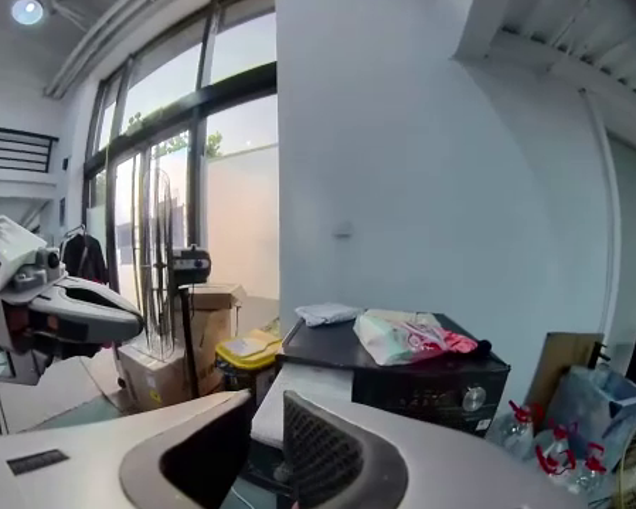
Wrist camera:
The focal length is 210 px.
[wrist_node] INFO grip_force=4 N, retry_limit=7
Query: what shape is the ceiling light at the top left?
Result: round
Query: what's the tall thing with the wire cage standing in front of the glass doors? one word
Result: fan
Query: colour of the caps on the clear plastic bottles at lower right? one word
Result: red
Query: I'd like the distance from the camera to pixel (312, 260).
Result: It's about 4.1 feet away.
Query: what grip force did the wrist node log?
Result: 4 N
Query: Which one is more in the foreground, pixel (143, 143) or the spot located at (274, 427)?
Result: The spot located at (274, 427) is closest.
